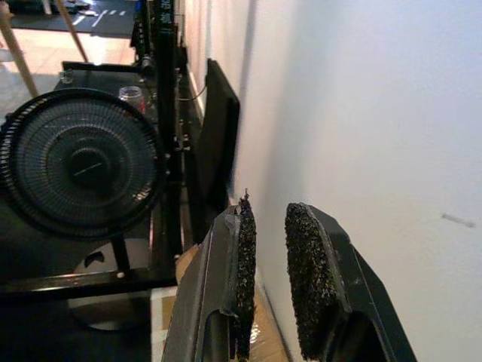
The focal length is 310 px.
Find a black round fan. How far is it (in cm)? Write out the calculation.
Pixel: (83, 171)
Edge pixels: (82, 89), (82, 239)
Span in pixels = 239 - 89 = 150 px
Real span ≈ 32.7 cm
Distance = focal length · real span / span in pixels = 310 · 32.7 / 150 = 67.6 cm
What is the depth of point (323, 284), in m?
0.073
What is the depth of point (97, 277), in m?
0.820
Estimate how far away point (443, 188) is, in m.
0.305
